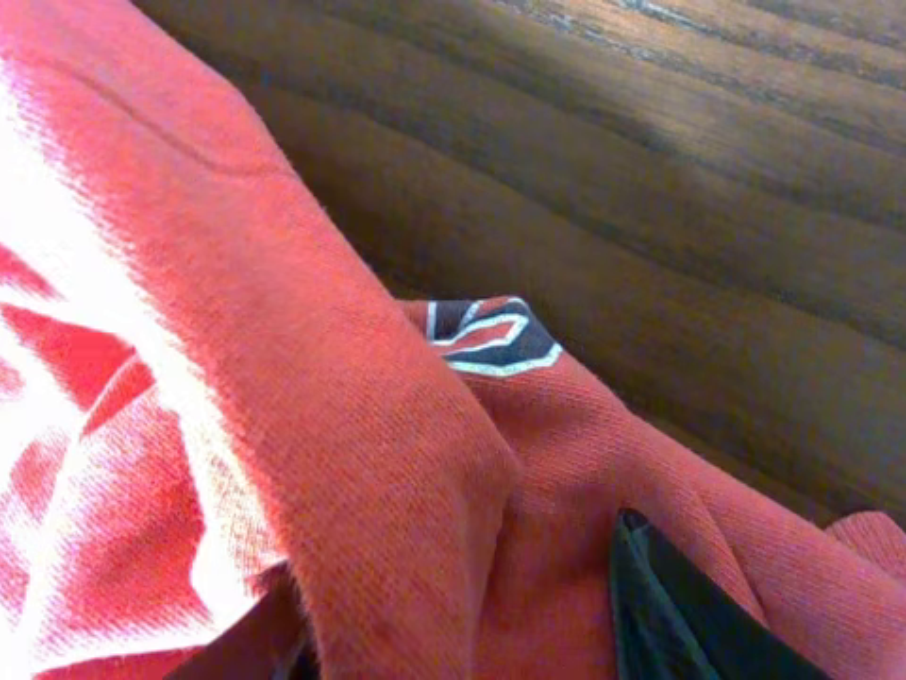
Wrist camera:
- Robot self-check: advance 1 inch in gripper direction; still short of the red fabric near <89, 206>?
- Nope
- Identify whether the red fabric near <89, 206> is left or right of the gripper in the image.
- Left
